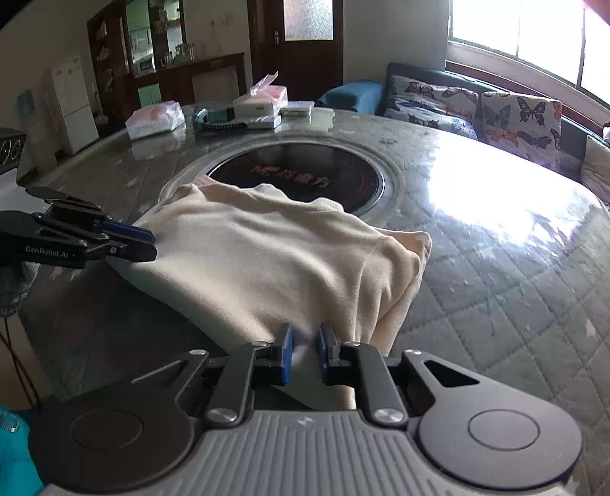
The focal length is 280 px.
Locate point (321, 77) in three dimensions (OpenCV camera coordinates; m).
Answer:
(0.143, -1.646, 2.105)

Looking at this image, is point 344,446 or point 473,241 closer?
point 344,446

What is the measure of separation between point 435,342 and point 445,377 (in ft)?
0.383

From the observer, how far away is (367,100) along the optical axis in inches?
54.46

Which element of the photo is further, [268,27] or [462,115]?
[268,27]

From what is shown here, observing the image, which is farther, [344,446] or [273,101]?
[273,101]

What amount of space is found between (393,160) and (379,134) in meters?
0.115

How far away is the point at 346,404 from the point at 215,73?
2873 millimetres

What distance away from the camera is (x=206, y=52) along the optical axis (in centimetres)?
215.0

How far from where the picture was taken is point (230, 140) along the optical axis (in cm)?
46.2

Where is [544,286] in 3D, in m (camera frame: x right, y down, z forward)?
(0.236, 0.022, 0.205)

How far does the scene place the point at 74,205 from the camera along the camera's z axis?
191 millimetres

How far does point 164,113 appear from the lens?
0.527m

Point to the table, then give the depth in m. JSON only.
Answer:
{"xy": [514, 275], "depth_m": 0.217}

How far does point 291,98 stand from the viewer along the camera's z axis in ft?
7.715

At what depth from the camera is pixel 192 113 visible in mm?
659

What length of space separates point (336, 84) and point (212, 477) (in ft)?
8.279

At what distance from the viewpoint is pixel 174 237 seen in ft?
0.712
